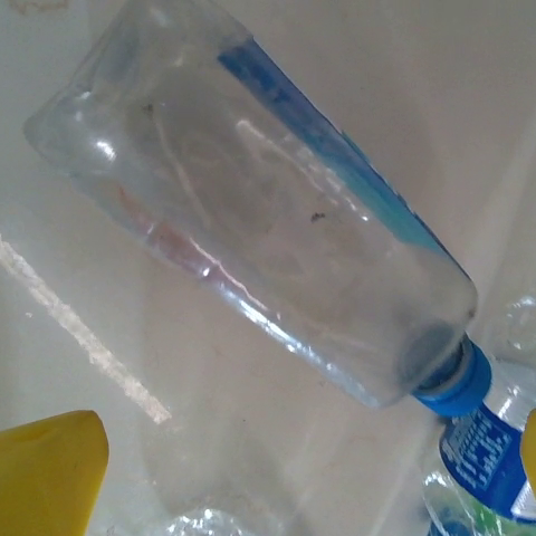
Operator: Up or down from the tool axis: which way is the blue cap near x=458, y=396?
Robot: down
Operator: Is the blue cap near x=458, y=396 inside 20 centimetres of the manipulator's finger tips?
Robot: yes
